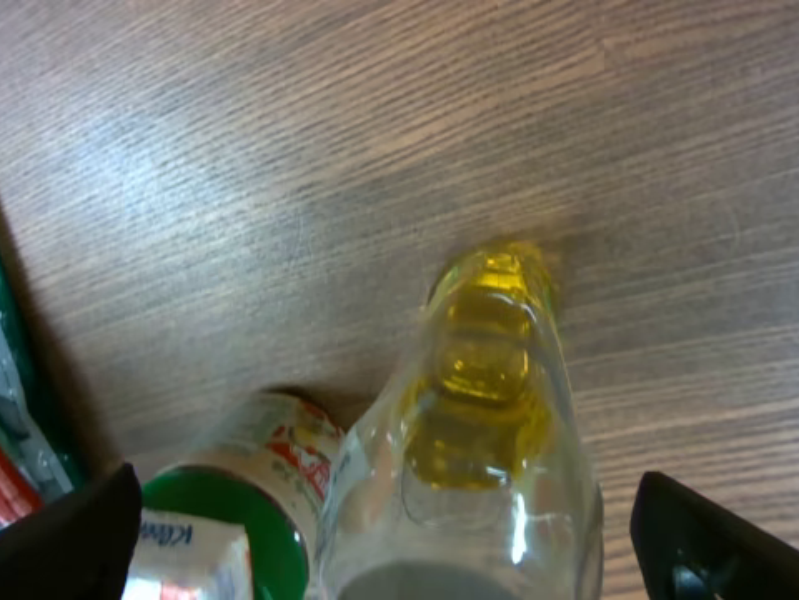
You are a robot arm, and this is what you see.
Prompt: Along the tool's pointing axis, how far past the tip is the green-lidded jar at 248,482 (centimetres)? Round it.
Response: Approximately 6 cm.

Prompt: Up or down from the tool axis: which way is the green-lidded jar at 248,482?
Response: Down.

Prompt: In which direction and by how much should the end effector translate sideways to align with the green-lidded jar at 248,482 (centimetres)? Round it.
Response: Left by 4 cm.

